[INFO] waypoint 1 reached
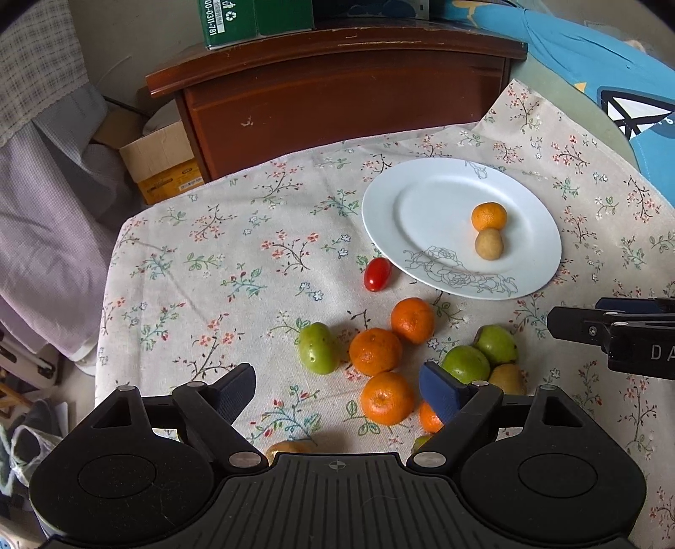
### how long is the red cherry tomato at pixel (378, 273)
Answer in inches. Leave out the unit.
1.2

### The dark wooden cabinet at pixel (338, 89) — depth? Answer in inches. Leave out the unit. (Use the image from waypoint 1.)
12.6

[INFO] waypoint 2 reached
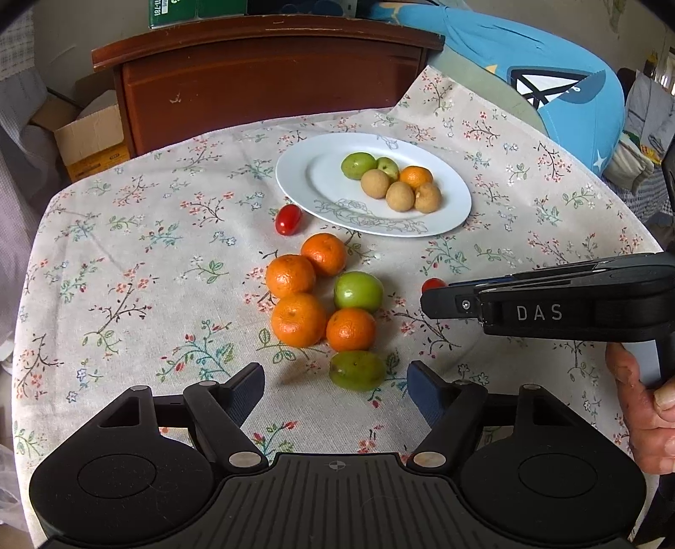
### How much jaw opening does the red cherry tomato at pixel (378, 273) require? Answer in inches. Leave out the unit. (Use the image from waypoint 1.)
0.8

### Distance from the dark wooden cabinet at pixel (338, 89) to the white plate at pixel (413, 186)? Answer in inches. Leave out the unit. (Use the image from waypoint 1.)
5.9

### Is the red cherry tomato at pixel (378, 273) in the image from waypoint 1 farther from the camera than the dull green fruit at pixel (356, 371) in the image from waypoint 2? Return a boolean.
true

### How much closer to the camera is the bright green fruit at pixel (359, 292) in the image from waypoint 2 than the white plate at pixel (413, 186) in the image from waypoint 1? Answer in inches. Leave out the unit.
5.1

